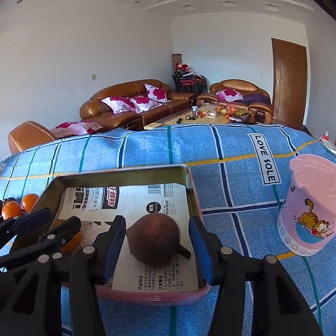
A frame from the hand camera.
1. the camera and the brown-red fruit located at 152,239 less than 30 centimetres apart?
yes
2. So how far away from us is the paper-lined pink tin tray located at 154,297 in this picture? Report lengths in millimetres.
Roughly 77 millimetres from the viewpoint.
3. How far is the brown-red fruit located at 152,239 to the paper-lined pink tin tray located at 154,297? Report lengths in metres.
I'd say 0.053 metres.
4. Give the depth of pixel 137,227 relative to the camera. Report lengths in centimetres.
The depth is 13.2 centimetres.
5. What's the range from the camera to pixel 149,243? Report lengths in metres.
It's roughly 0.124 metres from the lens.
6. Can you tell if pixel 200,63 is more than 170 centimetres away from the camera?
yes
